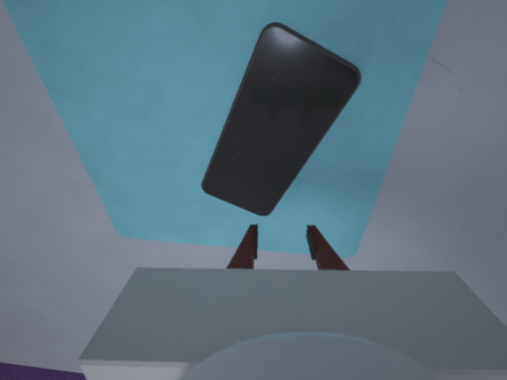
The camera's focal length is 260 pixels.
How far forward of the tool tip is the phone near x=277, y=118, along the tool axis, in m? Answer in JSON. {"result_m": 0.068}
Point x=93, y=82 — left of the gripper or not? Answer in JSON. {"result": true}
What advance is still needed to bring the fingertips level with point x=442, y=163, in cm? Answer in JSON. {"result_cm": 7.2}
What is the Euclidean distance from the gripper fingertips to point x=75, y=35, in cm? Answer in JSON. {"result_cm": 18.4}
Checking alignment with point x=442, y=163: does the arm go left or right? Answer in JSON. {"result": "right"}
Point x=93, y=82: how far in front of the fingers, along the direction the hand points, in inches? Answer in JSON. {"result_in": 3.3}
